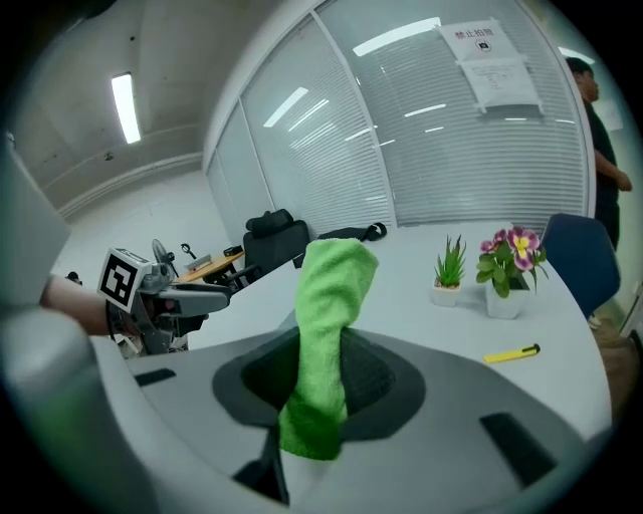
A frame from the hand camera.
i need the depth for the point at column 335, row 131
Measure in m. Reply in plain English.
In this image, the depth of the point at column 335, row 131 is roughly 0.742 meters.
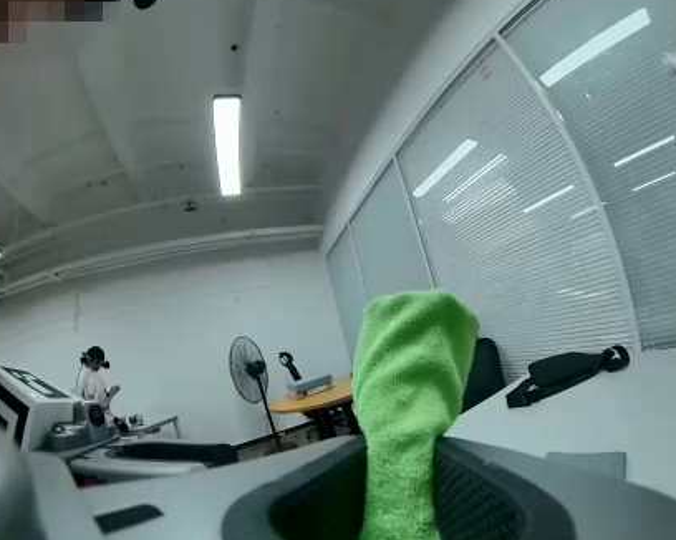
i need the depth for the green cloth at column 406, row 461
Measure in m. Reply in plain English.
In this image, the depth of the green cloth at column 406, row 461 is roughly 0.075 meters.
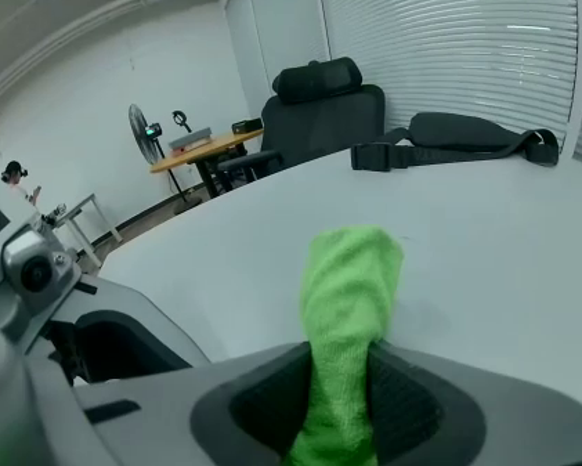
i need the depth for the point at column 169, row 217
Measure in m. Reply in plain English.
In this image, the depth of the point at column 169, row 217 is roughly 2.561 meters.
